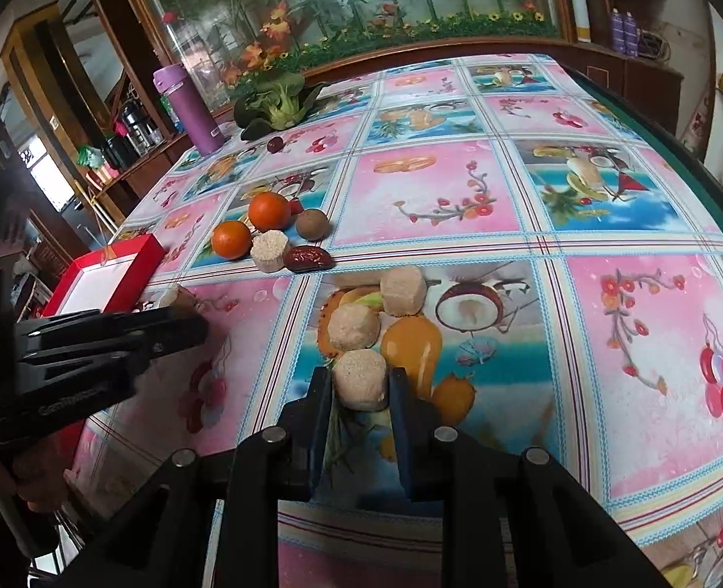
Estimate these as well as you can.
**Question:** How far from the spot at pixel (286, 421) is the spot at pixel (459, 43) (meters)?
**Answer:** 1.342 meters

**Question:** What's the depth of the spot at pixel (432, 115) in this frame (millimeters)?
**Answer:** 307 millimeters

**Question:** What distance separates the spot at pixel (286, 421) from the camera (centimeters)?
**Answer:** 8.6 centimeters

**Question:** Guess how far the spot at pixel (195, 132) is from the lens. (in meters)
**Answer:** 0.481 meters

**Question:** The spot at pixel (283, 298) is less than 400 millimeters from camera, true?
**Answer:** Yes

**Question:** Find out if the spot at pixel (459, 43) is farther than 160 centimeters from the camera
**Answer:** No

